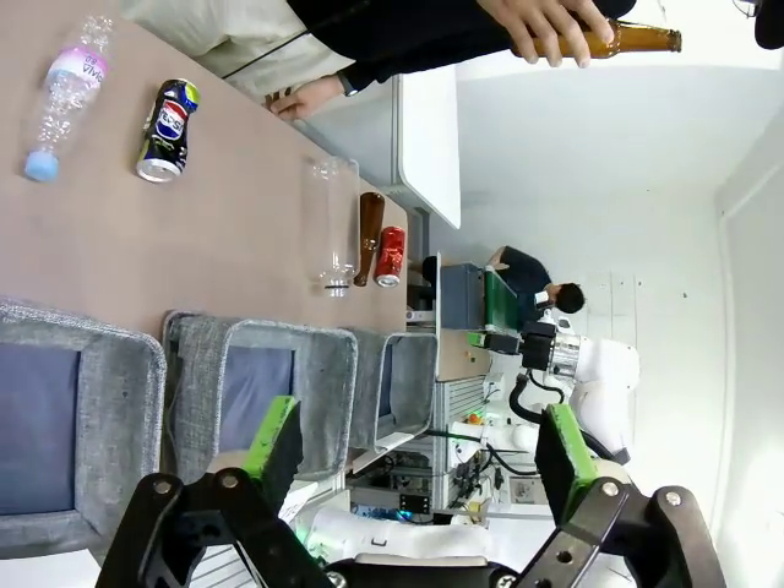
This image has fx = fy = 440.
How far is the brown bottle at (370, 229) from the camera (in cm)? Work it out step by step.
Physical span ≈ 18.9 cm
Edge pixels: (366, 281), (373, 192)
Span in pixels = sqrt((373 - 366)^2 + (281 - 192)^2) = 89 px
Distance from the camera = focal length * physical span / span in pixels = 440 * 18.9 / 89 = 93.4 cm
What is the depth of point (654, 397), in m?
2.789
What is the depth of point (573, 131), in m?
2.264
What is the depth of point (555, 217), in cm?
325.8
